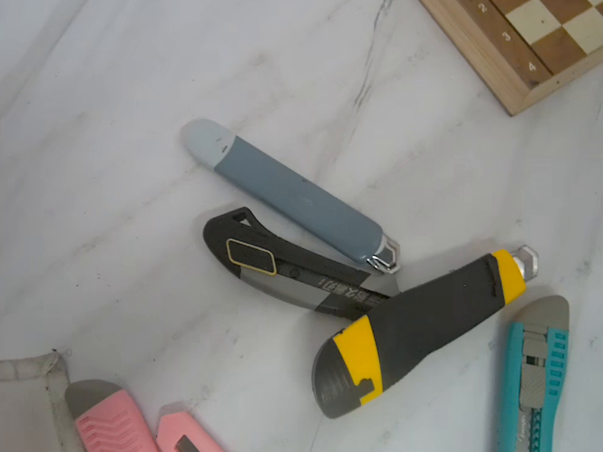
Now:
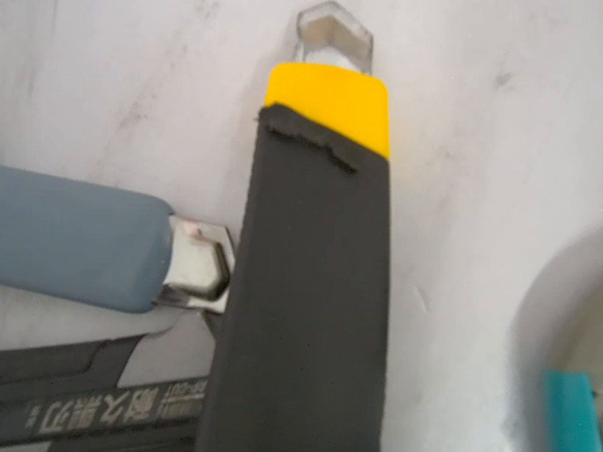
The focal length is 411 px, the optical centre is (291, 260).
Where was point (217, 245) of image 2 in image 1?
[396, 243]
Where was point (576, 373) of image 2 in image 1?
[519, 323]
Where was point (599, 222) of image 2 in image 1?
[540, 281]
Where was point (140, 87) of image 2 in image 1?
[379, 175]
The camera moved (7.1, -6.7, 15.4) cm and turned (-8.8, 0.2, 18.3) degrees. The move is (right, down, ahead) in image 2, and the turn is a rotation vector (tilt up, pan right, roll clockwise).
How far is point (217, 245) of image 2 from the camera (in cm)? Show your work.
Same point in image 1: (396, 243)
Lens distortion: small
With the camera's turn undone = (396, 243) rotated by (8.8, -0.2, -18.3) degrees = (376, 147)
Disparity in x = 376 - 217 = 159 px
Pixels from centre = 376 - 291 = 85 px
Depth = (focal length * move right - pixels from centre * move ahead) / disparity = (411 * 7.1 - 85 * 15.4) / 159 = (2918.1 - 1309) / 159 = 1609.1 / 159 = 10.1 cm
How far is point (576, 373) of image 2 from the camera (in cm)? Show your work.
Same point in image 1: (519, 323)
Lens distortion: small, but non-square pixels can throw off triangulation
Estimated depth: about 8.3 cm
